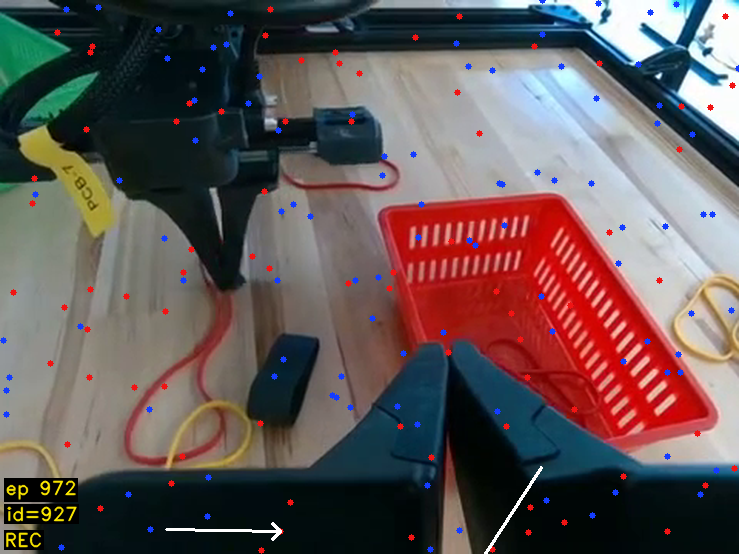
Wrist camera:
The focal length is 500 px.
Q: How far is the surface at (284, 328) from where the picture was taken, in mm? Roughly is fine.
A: 286 mm
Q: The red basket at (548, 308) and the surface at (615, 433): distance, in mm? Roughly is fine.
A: 82 mm
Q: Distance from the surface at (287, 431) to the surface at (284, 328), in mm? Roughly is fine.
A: 63 mm
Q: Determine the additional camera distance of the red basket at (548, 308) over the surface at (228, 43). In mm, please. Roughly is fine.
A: 71 mm
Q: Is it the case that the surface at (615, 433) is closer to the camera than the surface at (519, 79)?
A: Yes
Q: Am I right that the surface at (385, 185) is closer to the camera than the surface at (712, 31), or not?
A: Yes
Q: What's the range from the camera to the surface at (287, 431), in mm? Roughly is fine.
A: 243 mm
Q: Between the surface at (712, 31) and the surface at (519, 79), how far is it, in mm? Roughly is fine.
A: 3555 mm
